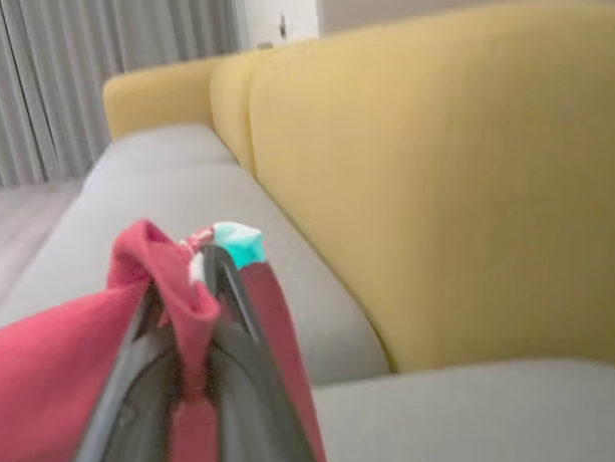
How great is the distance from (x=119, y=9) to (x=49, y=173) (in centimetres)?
126.0

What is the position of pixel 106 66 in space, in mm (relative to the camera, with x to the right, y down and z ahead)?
(-1379, -1152, 3240)

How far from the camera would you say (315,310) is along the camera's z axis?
2.165 ft

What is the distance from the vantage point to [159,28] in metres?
3.274

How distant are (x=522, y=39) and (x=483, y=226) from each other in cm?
18.3

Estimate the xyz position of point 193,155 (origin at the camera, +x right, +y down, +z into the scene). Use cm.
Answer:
(-39.8, -26.7, 170.5)

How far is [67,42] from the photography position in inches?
122.54

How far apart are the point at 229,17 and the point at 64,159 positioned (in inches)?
60.90

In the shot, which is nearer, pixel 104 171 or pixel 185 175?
pixel 185 175

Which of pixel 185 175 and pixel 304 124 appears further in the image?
pixel 185 175

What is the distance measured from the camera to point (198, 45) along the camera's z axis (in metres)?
3.389

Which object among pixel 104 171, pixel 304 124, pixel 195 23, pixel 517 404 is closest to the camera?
pixel 517 404

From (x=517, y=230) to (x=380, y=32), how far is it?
369 mm

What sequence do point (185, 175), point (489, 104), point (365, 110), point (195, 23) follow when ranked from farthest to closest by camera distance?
point (195, 23)
point (185, 175)
point (365, 110)
point (489, 104)

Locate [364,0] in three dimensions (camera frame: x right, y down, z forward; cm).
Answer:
(14.8, -62.0, 139.3)

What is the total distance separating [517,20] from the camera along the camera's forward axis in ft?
1.794

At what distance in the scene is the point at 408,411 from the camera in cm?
43.8

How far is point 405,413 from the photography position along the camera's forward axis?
0.435 m

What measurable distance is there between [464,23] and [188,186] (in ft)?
2.732

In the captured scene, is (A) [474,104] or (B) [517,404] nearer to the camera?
(B) [517,404]

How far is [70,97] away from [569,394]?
137.72 inches

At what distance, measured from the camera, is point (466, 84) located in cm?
52.7

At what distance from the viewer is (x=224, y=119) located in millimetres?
2034
